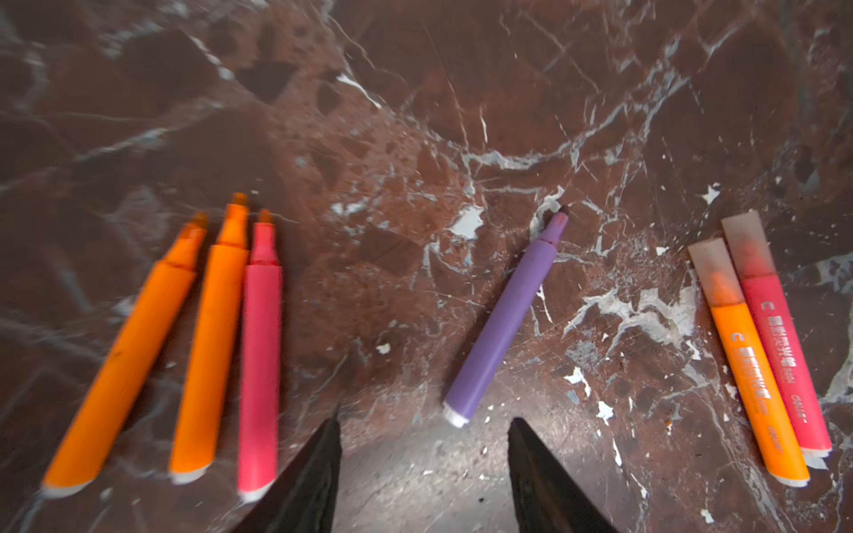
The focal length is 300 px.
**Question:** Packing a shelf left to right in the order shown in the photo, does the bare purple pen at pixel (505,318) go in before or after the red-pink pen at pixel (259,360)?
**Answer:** After

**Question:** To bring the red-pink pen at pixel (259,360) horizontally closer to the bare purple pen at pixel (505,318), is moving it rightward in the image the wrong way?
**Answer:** No

